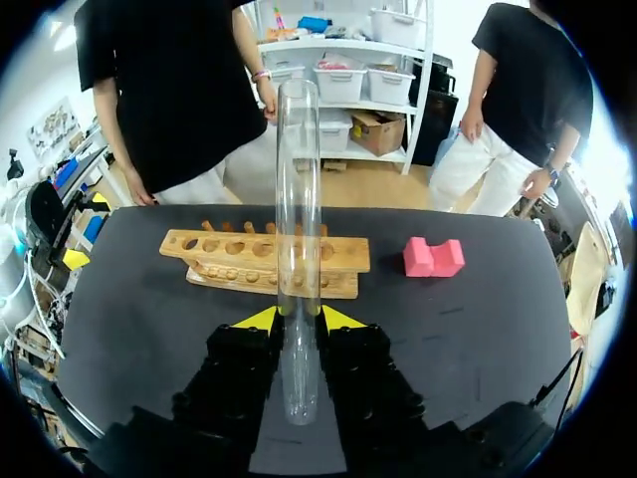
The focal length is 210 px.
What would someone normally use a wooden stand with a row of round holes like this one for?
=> It is normally used to hold test tubes upright.
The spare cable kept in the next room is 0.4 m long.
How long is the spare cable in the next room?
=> 0.4 m
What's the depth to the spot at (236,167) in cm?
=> About 50 cm
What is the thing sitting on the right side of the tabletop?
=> It is a pinkish-red block with a notch in its top.
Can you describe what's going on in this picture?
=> A gripper with yellow-tipped jaws holds a clear glass tube over a dark table, with a wooden rack and a pink block on it. Two people in black tops and light trousers stand on the far side. Behind them are white shelves with storage bins.
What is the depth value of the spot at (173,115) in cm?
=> About 31 cm
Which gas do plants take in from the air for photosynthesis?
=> Carbon dioxide
